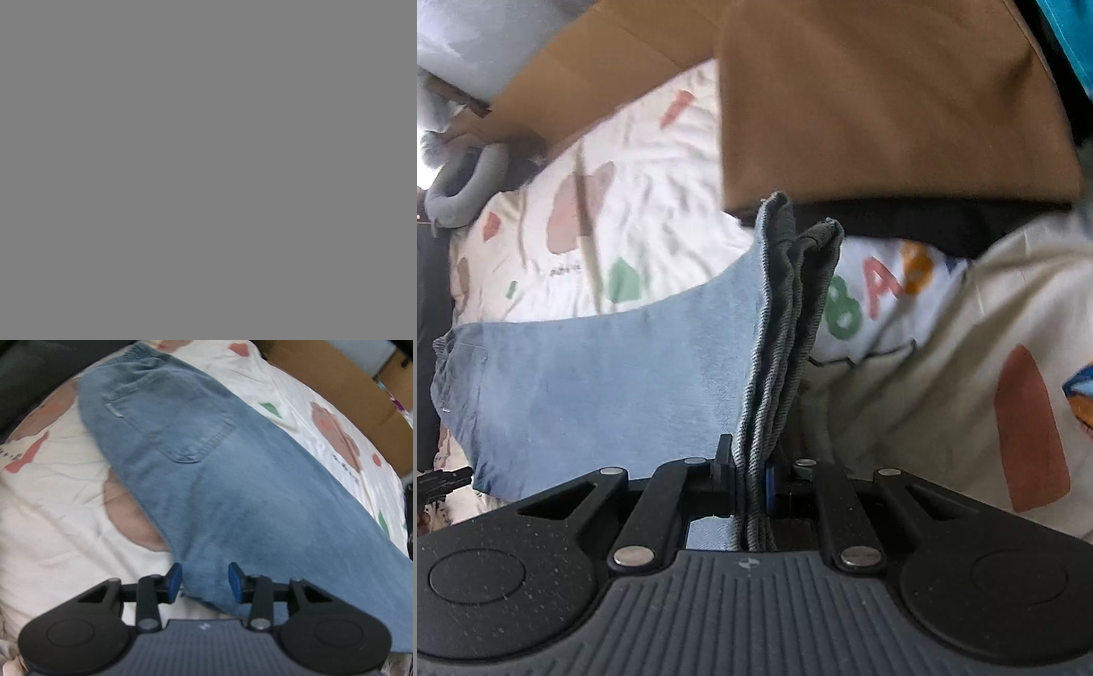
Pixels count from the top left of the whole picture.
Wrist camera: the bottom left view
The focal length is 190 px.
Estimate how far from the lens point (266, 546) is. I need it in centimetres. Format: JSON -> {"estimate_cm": 17.9}
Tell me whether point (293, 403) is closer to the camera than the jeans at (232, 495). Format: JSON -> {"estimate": false}
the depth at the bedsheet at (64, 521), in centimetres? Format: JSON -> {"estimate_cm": 15.5}
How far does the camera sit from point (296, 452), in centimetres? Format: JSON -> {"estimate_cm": 24.7}
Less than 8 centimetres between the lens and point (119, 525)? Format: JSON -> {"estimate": false}
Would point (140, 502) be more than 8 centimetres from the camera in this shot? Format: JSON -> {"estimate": true}
